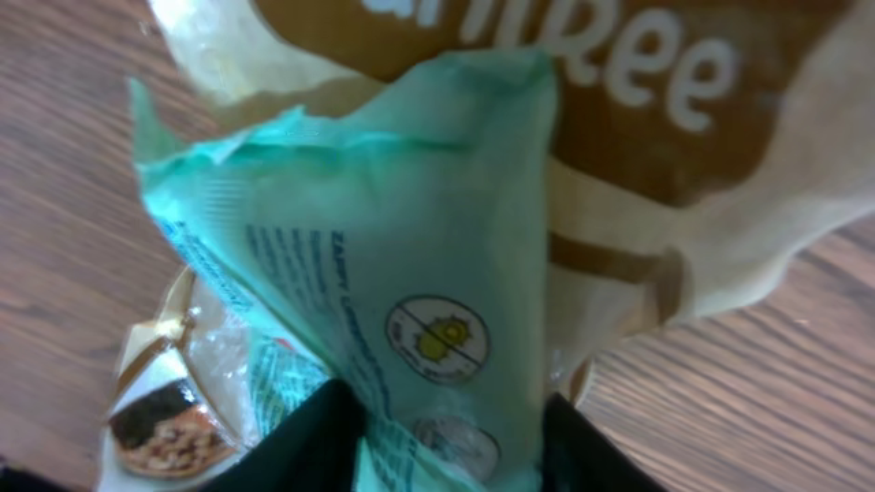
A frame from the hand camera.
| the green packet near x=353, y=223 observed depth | 52 mm |
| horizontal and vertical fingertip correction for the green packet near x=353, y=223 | 9 mm to the left, 52 mm up |
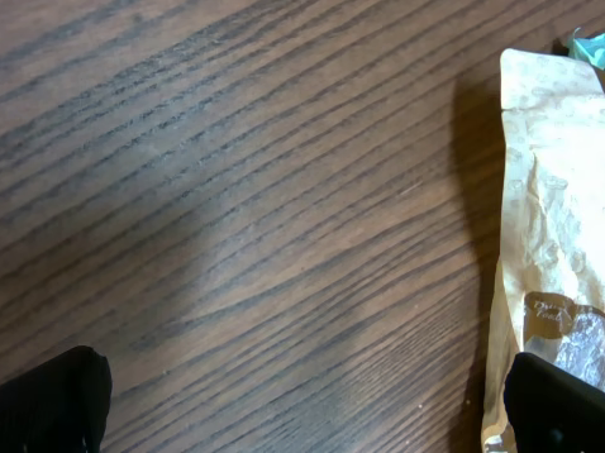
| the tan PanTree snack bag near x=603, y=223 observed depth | 161 mm |
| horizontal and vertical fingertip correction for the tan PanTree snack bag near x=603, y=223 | 119 mm to the right, 2 mm up |
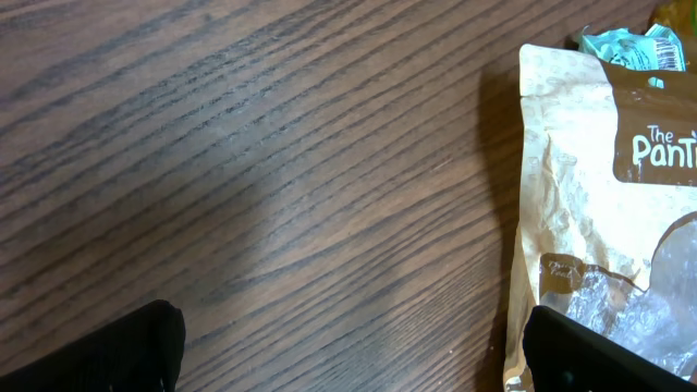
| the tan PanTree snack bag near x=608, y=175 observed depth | 160 mm |
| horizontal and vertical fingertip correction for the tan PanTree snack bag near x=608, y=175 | 119 mm to the right, 10 mm up |
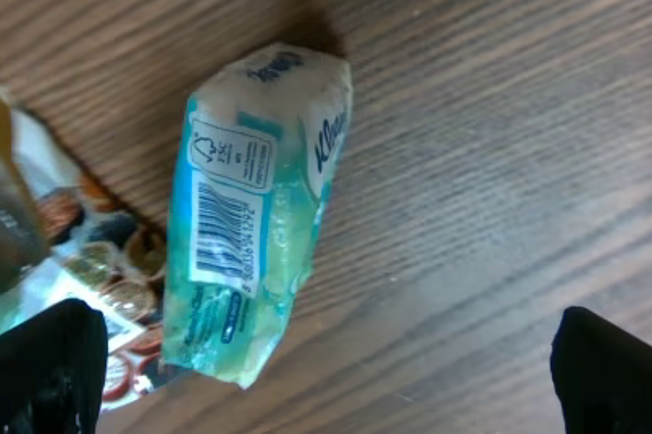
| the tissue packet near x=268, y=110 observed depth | 101 mm |
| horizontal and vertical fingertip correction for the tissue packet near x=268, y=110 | 10 mm to the left, 34 mm up |
